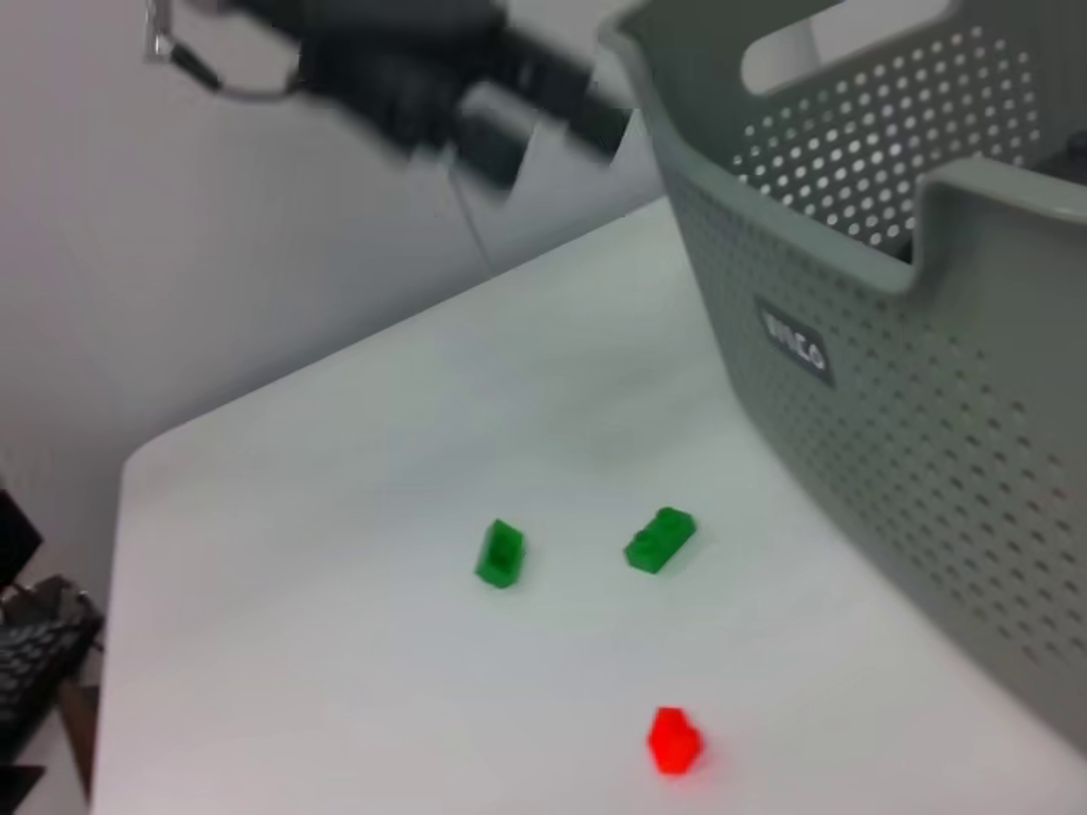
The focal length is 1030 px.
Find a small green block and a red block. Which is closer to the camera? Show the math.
Small green block: pixel (663, 539), depth ≈ 45.2 cm
Red block: pixel (673, 739), depth ≈ 35.6 cm
Depths: 35.6 < 45.2
Closer: red block
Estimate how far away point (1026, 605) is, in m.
0.290
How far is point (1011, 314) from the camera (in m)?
0.226
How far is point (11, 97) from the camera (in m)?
0.677
